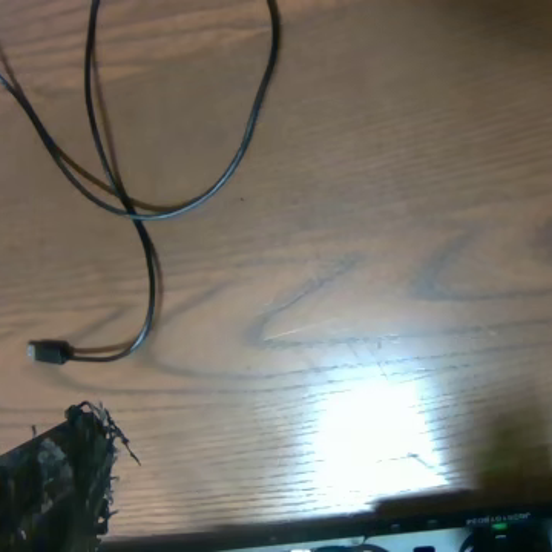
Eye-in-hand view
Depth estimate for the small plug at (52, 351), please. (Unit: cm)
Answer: 41.9 centimetres
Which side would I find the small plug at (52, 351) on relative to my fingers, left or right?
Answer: left
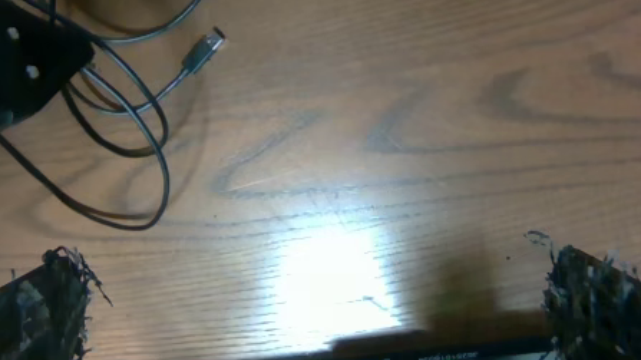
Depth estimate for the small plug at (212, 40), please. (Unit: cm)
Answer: 38.1 centimetres
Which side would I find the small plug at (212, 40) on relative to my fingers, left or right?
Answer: left
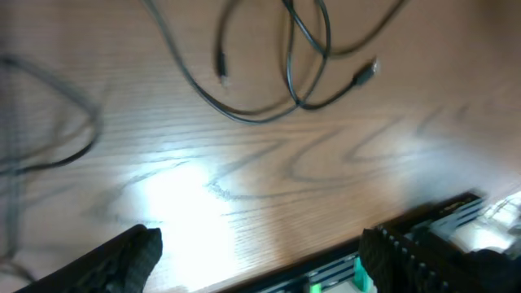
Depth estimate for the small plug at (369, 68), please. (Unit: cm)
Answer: 32.6 centimetres
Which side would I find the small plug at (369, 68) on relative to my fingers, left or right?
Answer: right
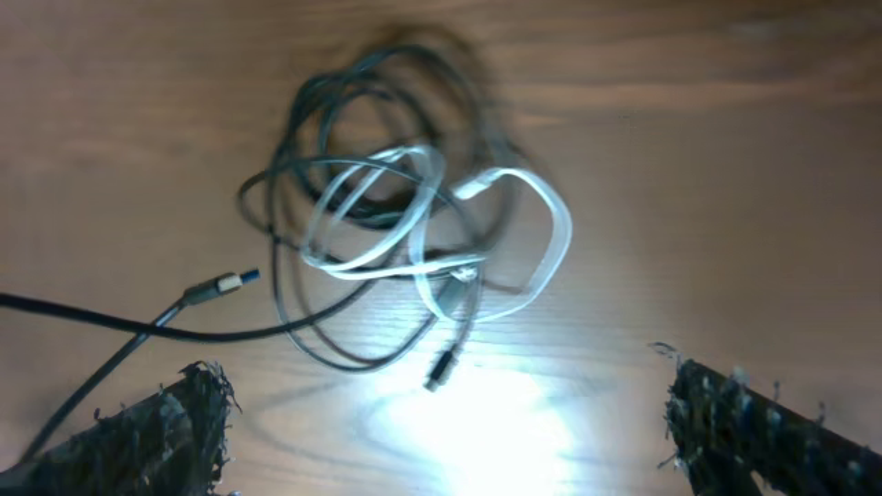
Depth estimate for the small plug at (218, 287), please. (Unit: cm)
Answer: 34.9 centimetres
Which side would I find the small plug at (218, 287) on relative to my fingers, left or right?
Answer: left
